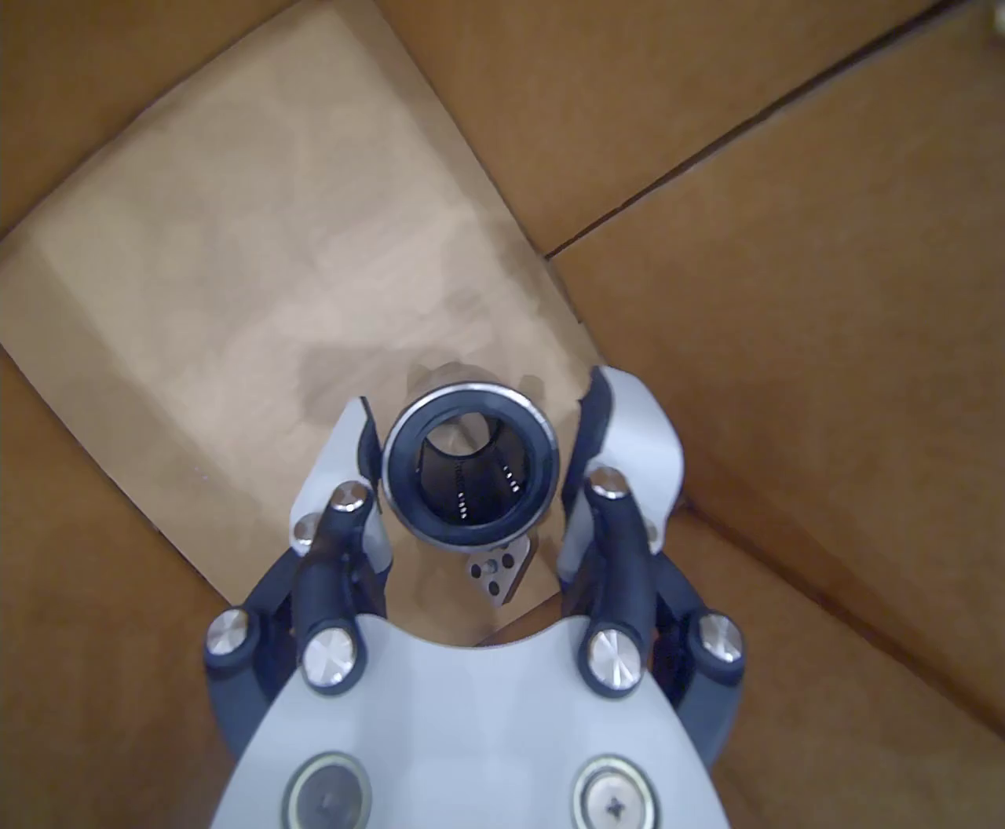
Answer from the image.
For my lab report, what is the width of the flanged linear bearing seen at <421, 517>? The true width of the flanged linear bearing seen at <421, 517> is 1.9 inches.
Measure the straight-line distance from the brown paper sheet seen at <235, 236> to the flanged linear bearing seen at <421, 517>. Going straight from the brown paper sheet seen at <235, 236> to the flanged linear bearing seen at <421, 517> covers 5.3 inches.
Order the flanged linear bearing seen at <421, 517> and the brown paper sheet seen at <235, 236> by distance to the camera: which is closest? Between the flanged linear bearing seen at <421, 517> and the brown paper sheet seen at <235, 236>, the one that comes first in depth is the flanged linear bearing.
